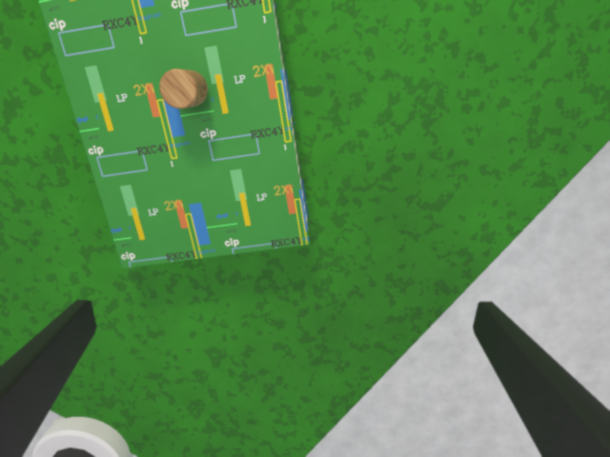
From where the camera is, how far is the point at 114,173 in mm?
306

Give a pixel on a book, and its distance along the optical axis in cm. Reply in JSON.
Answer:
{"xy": [195, 153], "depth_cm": 29.9}

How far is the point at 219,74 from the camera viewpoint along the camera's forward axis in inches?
11.09

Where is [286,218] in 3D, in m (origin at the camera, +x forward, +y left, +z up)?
(0.313, 0.014, 0.007)

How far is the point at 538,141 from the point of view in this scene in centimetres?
32.5

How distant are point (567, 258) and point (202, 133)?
1339mm

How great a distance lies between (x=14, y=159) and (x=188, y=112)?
0.530 feet

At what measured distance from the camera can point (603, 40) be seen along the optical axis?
0.987 feet

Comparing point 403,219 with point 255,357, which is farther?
point 255,357

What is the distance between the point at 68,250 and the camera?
36.4 centimetres

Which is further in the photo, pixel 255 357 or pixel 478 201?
pixel 255 357

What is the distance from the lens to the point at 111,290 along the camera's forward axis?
376mm

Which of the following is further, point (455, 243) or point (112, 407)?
point (112, 407)

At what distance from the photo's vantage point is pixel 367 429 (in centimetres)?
153.3

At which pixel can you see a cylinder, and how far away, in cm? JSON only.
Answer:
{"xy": [183, 89], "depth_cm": 25.8}

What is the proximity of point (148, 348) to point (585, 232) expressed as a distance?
1.32 metres

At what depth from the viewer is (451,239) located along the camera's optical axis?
0.35m

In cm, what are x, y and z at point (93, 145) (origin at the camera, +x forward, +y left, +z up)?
(29.9, 14.9, 5.9)

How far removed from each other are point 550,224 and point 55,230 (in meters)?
1.30
